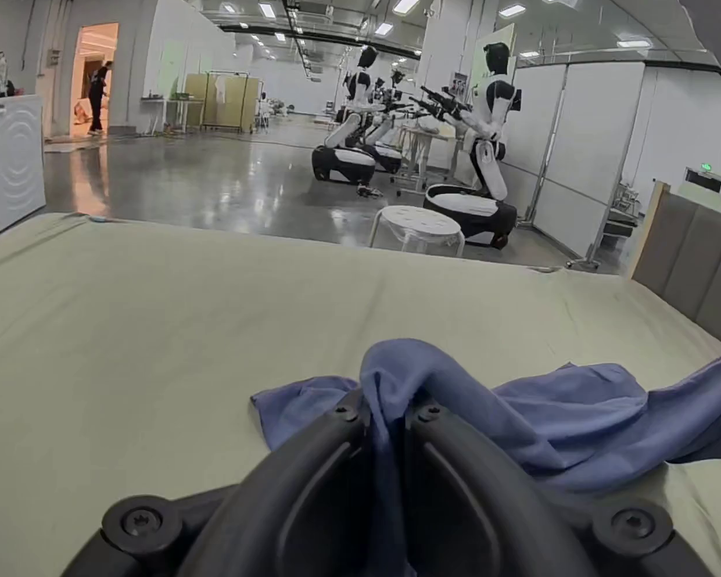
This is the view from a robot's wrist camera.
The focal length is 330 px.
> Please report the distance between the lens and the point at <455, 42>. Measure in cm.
434 cm.
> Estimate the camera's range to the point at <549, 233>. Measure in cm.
279 cm.
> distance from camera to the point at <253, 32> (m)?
5.67 m.
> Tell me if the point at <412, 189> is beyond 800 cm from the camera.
No.
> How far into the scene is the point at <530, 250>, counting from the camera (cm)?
250 cm.
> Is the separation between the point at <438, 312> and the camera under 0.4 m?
No.
